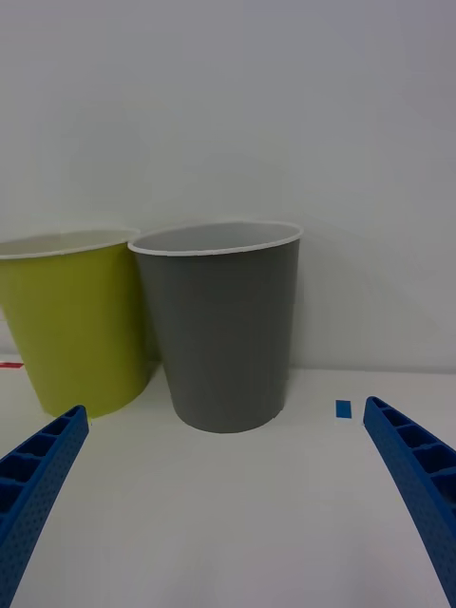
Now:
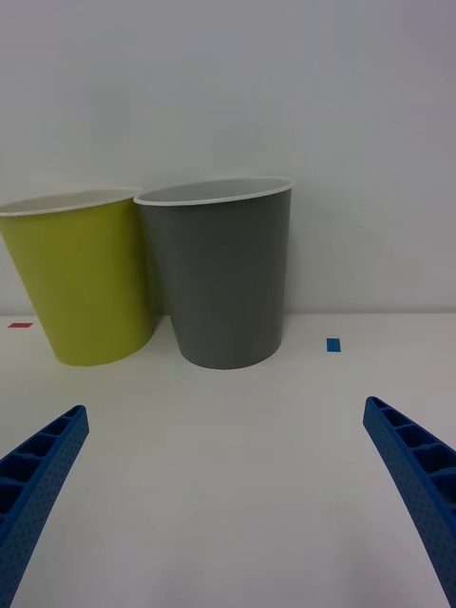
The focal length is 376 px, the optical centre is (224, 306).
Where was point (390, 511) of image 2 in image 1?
out of view
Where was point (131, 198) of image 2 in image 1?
[126, 243]
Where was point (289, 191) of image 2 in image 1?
[297, 241]
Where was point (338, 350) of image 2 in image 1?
[349, 415]
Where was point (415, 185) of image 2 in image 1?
[435, 237]
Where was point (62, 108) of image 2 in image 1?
[66, 148]
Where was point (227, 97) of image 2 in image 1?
[235, 141]
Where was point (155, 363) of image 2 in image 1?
[146, 420]
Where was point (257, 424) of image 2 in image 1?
[254, 506]
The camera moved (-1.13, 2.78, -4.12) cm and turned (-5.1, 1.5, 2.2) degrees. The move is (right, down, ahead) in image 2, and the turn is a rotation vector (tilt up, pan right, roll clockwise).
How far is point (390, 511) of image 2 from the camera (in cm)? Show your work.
Match in image 1: out of view, so can't triangulate
Depth by eye ≈ 30.3 cm
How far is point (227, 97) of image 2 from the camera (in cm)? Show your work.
Match in image 1: (235, 141)
Lens distortion: small
With the camera's turn undone = (235, 141) rotated by (5.1, -1.5, -2.2) degrees = (218, 99)
Shift in x = 218 - 227 = -9 px, too small to triangulate
Depth by eye ≈ 52.5 cm
